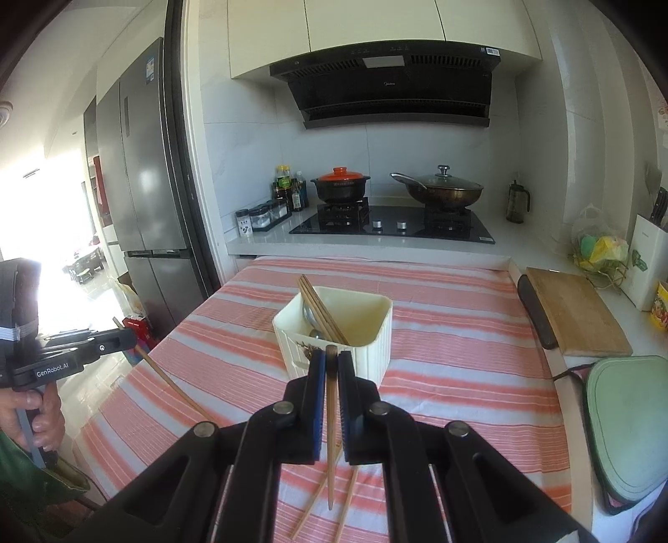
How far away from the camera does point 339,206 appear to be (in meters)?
1.021

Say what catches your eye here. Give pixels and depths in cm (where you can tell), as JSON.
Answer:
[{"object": "wok", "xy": [443, 188], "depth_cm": 76.5}, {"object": "red-lidded pot", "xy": [340, 184], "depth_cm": 94.4}, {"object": "green board", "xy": [626, 422]}, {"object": "wooden cutting board", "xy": [572, 313]}, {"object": "fridge", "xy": [138, 167], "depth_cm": 86.6}, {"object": "cream ribbed utensil holder", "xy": [369, 357], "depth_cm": 32.5}]

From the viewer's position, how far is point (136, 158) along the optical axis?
844 mm

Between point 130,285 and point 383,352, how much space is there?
1.959 meters

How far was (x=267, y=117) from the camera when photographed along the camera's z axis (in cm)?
108.7

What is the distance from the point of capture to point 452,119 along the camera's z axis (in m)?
0.853

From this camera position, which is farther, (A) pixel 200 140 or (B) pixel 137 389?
(A) pixel 200 140

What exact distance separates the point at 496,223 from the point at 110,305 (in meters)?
3.960

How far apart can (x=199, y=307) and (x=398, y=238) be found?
2.135ft

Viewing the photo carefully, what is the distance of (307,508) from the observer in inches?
9.13

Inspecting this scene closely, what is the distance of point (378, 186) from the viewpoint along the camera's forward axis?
48.05 inches

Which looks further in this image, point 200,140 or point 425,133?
point 425,133

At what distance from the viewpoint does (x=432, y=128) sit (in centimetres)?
97.4

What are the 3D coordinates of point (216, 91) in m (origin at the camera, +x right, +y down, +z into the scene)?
(-0.455, -0.791, 0.728)

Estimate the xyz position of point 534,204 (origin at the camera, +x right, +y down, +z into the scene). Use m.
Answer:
(0.860, -0.353, 0.777)

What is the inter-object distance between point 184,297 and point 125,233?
2.002 ft

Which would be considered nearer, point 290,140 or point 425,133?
point 425,133

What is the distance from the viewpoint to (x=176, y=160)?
75.1 centimetres
